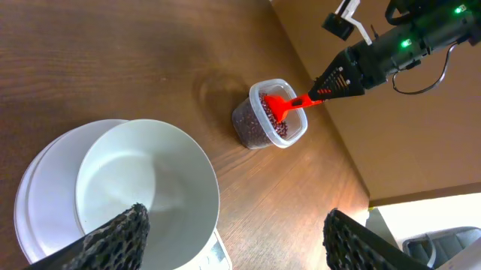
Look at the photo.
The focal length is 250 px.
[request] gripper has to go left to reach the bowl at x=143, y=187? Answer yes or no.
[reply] Yes
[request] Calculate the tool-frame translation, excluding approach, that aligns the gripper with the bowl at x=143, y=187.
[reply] Left 9 centimeters, down 7 centimeters
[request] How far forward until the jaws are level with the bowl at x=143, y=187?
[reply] 11 centimeters
